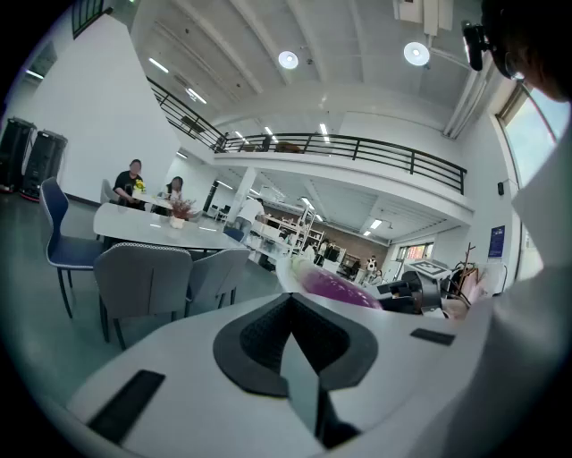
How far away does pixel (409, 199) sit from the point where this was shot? Roughly 1.98 metres.
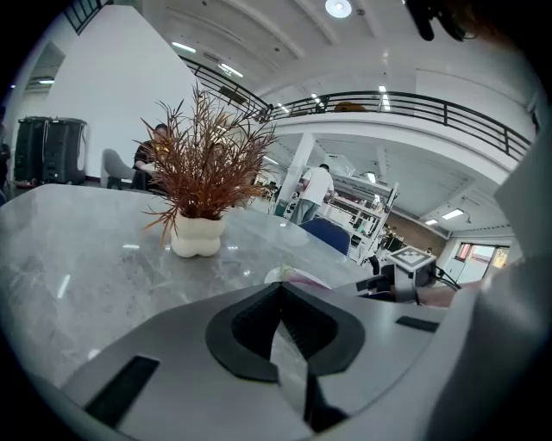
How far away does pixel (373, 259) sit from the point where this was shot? Roughly 3.00 metres.
